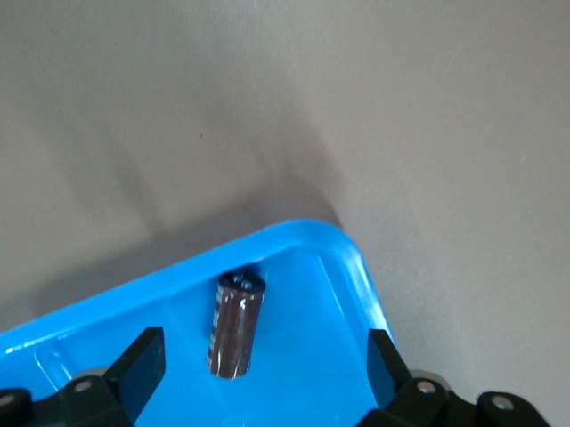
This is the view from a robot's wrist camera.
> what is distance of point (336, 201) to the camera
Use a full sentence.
The depth of point (336, 201) is 21.6 centimeters.
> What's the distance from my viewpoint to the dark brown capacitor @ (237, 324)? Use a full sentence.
The dark brown capacitor @ (237, 324) appears at a camera distance of 20.5 centimeters.
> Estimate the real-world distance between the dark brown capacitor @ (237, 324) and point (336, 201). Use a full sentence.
Between the dark brown capacitor @ (237, 324) and point (336, 201), the distance is 9.6 centimeters.
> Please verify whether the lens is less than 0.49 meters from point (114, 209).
Yep
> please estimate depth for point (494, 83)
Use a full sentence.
From the lens, point (494, 83) is about 19.8 centimeters away.
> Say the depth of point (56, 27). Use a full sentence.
From the lens, point (56, 27) is about 19.4 centimeters away.
